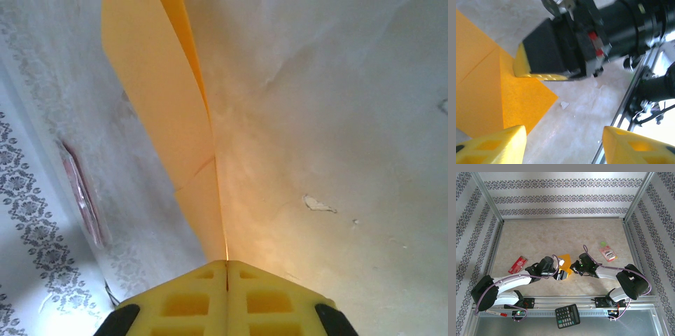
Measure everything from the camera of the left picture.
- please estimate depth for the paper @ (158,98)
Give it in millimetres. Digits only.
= 152
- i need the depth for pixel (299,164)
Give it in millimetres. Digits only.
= 98
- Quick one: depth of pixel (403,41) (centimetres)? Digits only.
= 6.2
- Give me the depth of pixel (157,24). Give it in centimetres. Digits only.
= 12.8
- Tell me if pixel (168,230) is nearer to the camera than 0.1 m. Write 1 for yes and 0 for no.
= 0
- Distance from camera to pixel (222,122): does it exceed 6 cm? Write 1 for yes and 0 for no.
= 1
